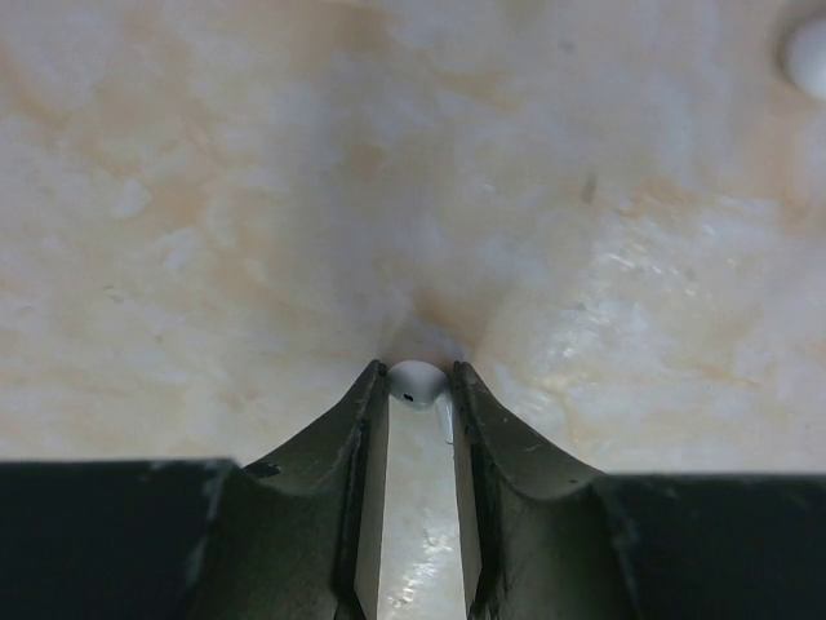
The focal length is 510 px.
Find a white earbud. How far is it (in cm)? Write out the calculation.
Pixel: (420, 384)
Edges: (417, 410), (446, 377)
Size in pixels = √((446 - 417)² + (410 - 377)²) = 44 px
True size ≈ 1.4 cm
Depth = focal length · true size / size in pixels = 510 · 1.4 / 44 = 16.2 cm
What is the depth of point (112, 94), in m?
0.123
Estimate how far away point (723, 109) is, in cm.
12.0
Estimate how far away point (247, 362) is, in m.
0.153
